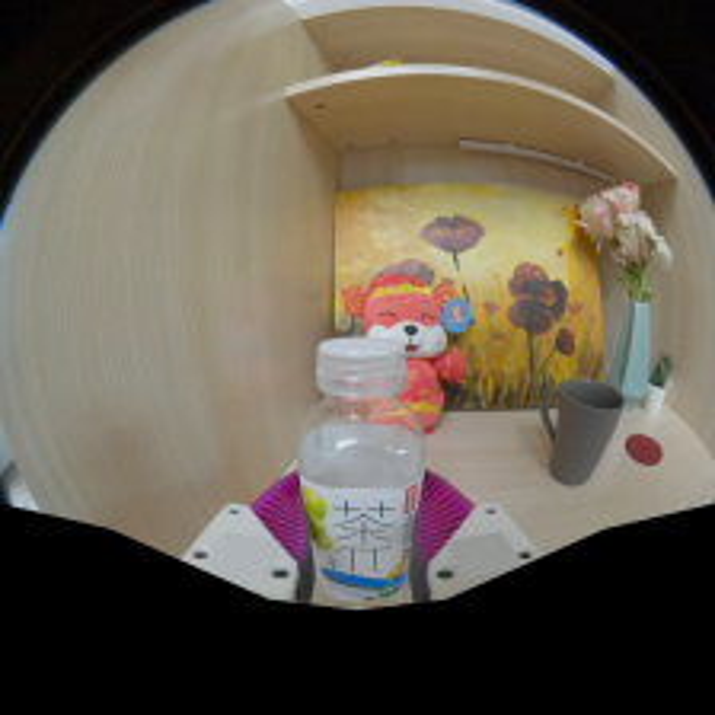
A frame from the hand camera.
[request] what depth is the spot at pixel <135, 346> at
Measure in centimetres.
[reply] 13.2 centimetres, roughly.
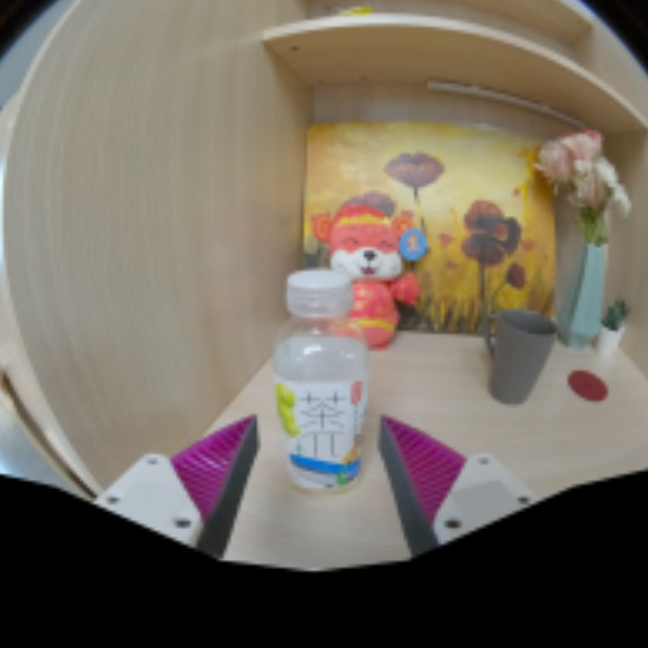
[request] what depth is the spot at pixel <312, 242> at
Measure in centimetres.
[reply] 52.6 centimetres, roughly.
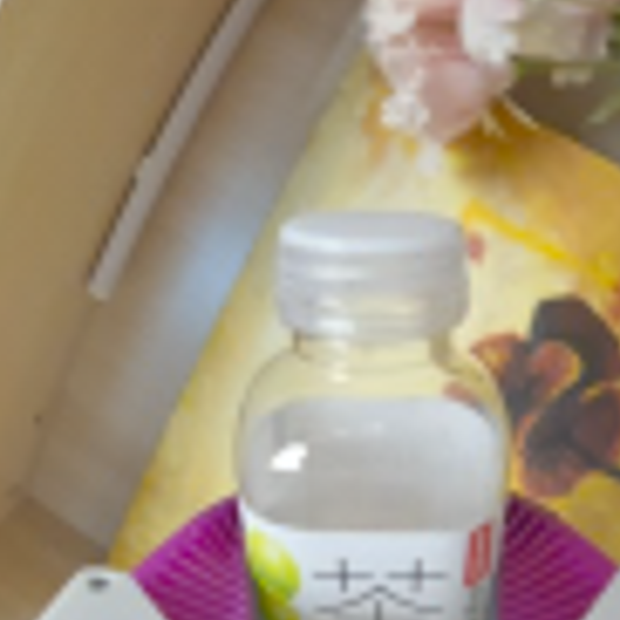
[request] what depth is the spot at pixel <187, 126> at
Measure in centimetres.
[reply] 40.3 centimetres, roughly.
